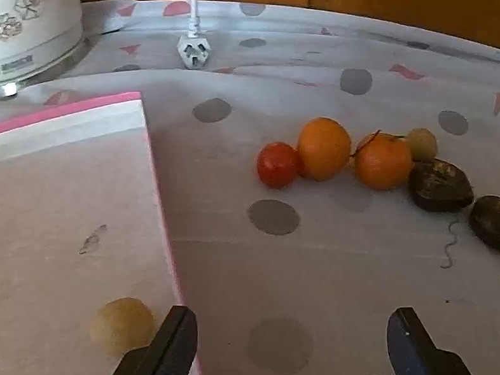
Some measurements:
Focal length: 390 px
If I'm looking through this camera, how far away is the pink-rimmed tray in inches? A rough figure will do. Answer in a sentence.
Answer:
The distance between the camera and the pink-rimmed tray comes out to 8 inches.
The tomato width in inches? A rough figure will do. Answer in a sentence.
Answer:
To fit around the tomato, the fingers should spread 1 inch.
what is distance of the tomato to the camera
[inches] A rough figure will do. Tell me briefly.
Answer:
The tomato is at a depth of 9 inches.
